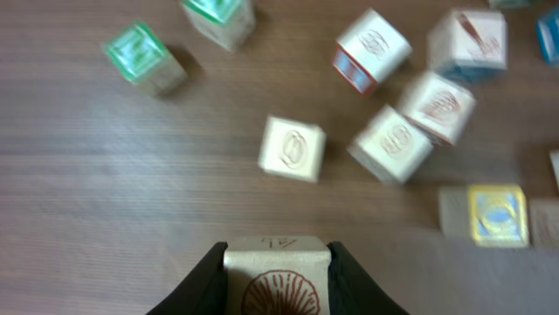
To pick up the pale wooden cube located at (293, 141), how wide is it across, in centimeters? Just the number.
3.5
